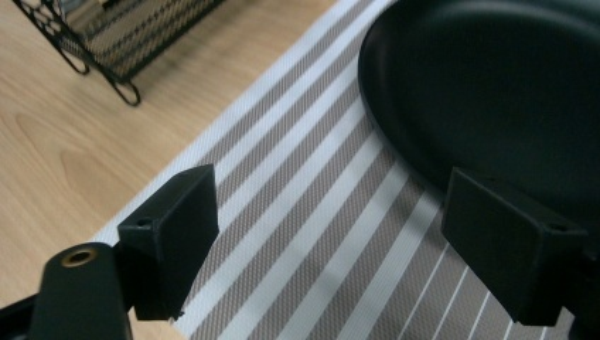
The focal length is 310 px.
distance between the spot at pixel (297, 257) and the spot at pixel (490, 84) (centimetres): 16.8
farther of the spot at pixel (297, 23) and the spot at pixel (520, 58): spot at pixel (297, 23)
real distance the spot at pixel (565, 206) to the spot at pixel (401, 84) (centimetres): 11.2
